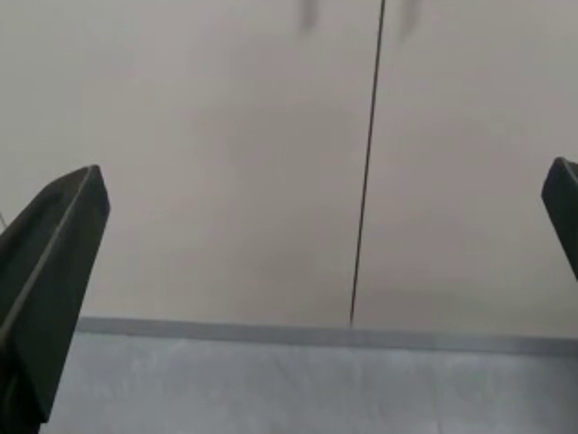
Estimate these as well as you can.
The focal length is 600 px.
### How much distance separates the camera from the spot at pixel 345,132, in centimetres? A rough figure will do. Answer in JSON.
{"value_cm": 58}

### For this image, determine the depth of the cabinet doors seen at 387,93. In centimetres, please. A rough figure will do. Answer in JSON.
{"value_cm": 54}

### Need depth of the spot at pixel 148,22 from the camera. In centimetres, please. A rough figure will do. Answer in JSON.
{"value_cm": 51}

### Estimate how far from the lens the spot at pixel 236,236 is. In centimetres, please. A rough figure will do. Answer in JSON.
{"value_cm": 69}

### Is the spot at pixel 81,367 located more distant from the camera compared to the spot at pixel 199,289? Answer in JSON.
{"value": true}

### the depth at the spot at pixel 515,281, in centimetres? A rough figure will do. Answer in JSON.
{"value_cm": 71}

### camera to the spot at pixel 270,208 distance pls
In centimetres, please. A rough figure will do. Answer in JSON.
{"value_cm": 65}

